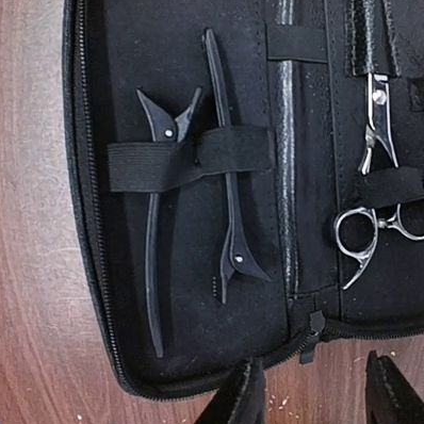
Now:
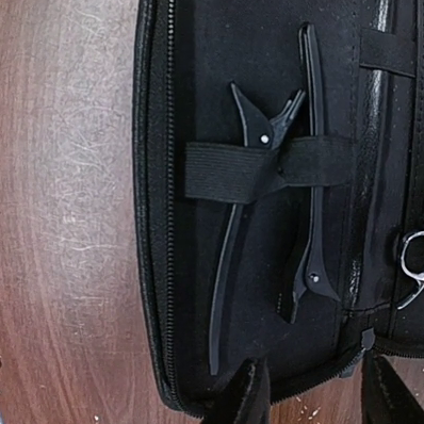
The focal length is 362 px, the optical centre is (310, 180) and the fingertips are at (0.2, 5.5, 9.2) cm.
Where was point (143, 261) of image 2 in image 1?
[84, 252]
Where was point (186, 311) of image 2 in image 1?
[125, 297]
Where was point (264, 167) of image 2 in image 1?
[174, 158]
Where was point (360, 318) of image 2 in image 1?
[306, 300]
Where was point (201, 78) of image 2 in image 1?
[117, 89]
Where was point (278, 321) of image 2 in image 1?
[218, 305]
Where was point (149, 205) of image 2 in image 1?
[83, 202]
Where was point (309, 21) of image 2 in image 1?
[209, 26]
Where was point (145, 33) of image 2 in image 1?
[67, 58]
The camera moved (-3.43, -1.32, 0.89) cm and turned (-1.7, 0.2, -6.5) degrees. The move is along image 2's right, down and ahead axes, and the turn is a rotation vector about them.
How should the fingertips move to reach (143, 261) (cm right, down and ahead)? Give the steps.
In image 1: (84, 252)
Lens distortion: too large to triangulate
Depth: about 11.3 cm
Right of the camera: about -5.7 cm
Down from the camera: about 2.8 cm
From the fingertips = (right, down, depth) - fingertips = (-5.7, 2.8, 11.3) - (0.2, 5.5, 9.2) = (-5.9, -2.7, 2.1) cm
Between the fingers? no
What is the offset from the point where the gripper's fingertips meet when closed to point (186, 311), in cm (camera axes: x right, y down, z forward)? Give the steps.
In image 1: (125, 297)
Lens distortion: too large to triangulate
Depth: about 12.3 cm
Right of the camera: about -4.6 cm
Down from the camera: about 4.9 cm
From the fingertips = (right, down, depth) - fingertips = (-4.6, 4.9, 12.3) - (0.2, 5.5, 9.2) = (-4.8, -0.6, 3.1) cm
Between the fingers? no
